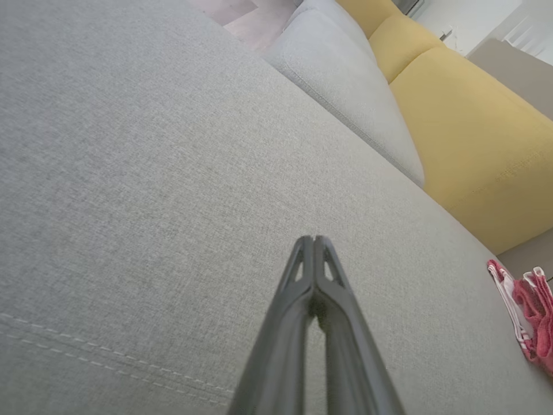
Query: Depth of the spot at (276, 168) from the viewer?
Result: 28.0 centimetres.
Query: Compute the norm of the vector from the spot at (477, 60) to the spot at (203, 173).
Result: 197.9 centimetres.
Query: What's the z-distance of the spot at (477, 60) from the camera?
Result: 152.7 centimetres.
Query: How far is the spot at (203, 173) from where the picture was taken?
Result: 22.9 centimetres.
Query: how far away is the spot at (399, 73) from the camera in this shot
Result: 158.9 centimetres.
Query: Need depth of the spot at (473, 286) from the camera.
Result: 39.1 centimetres.
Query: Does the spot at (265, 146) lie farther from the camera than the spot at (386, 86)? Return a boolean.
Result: False
